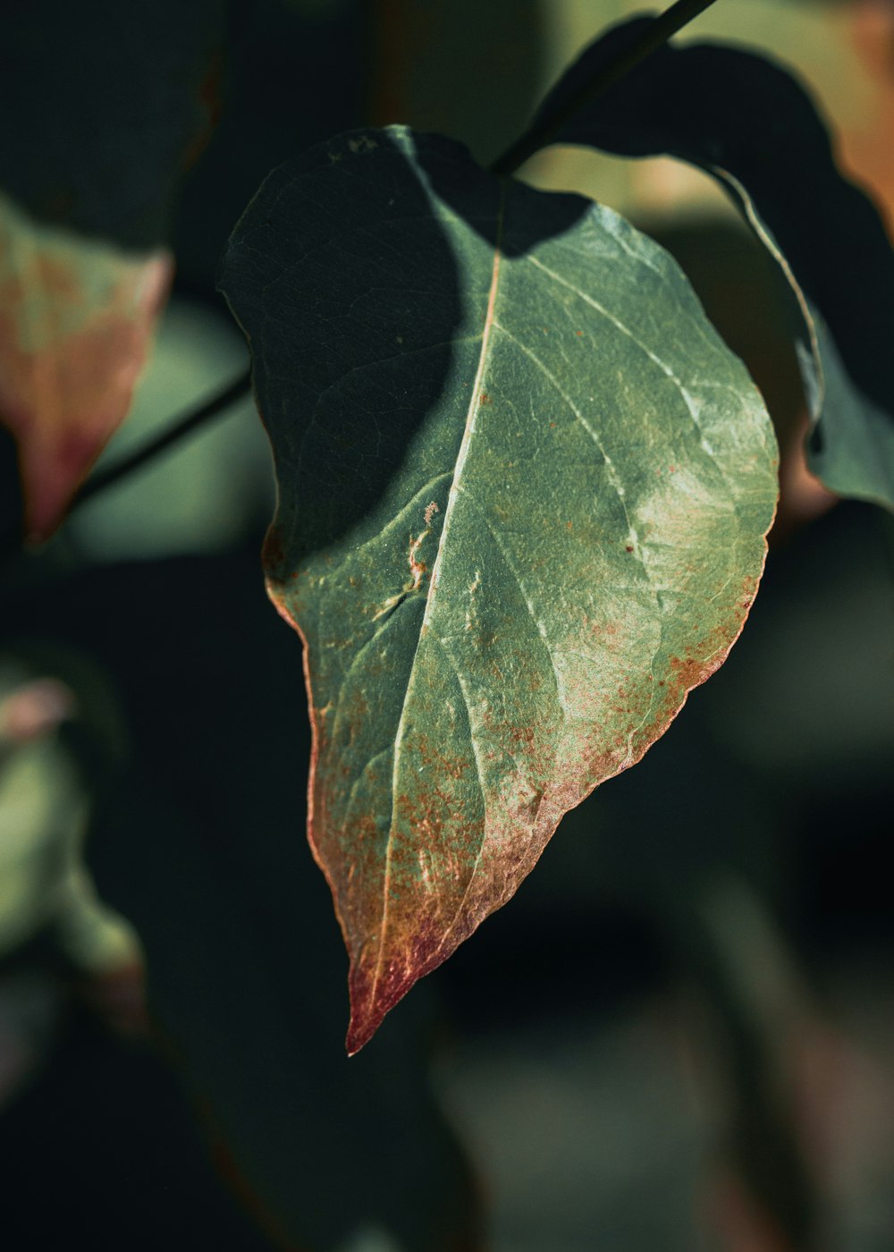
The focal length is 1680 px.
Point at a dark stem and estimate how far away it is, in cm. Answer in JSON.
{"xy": [164, 440], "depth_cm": 18.9}
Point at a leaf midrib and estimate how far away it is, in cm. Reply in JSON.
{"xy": [438, 554], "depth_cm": 12.9}
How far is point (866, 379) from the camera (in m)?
0.165
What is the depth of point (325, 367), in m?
0.128
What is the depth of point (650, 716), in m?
0.130
